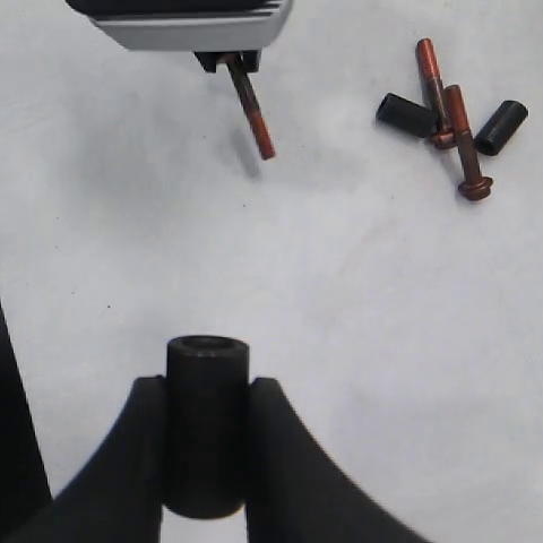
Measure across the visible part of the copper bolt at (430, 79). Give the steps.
Real size ≈ 7.3 cm
Opposite edges: (422, 40), (445, 149)
Size in the image = √((445 − 422)² + (149 − 40)²) = 111 px
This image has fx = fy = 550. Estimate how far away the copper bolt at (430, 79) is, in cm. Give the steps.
Depth = focal length × real size / size in the image = 550 × 7.3 / 111 = 36.2 cm
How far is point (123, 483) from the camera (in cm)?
7.8
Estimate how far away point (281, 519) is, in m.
0.071
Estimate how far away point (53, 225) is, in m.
0.351
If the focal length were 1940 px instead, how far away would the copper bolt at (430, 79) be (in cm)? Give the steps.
Depth = focal length × real size / size in the image = 1940 × 7.3 / 111 = 127.6 cm
